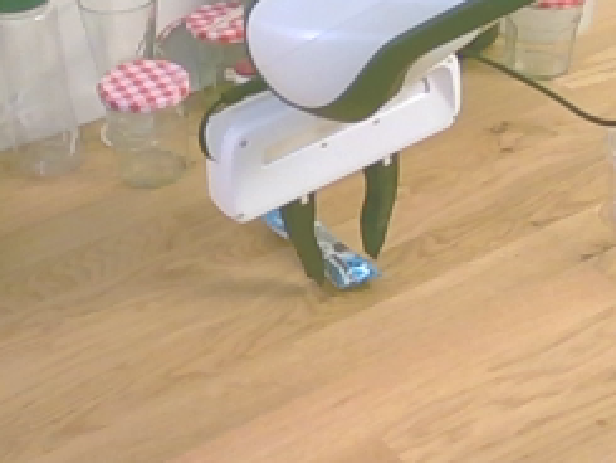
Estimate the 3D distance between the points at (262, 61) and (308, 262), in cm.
26.0
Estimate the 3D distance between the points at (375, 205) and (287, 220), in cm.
7.8
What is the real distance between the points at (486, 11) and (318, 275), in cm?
35.8
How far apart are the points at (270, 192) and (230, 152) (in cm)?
5.0
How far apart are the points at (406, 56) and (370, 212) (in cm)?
31.8
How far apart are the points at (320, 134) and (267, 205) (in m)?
0.060
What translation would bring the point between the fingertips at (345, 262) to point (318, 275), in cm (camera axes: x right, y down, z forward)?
-2.5, 0.9, -2.6
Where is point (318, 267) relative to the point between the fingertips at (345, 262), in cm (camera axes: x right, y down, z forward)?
-2.5, 0.3, -3.0
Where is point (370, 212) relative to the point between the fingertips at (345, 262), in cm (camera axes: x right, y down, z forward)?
1.8, -4.0, -1.1
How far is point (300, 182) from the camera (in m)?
0.685
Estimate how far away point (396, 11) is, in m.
0.448
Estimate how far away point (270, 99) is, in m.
0.654
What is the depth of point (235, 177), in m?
0.654
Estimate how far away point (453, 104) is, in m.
0.720
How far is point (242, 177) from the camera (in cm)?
65.7
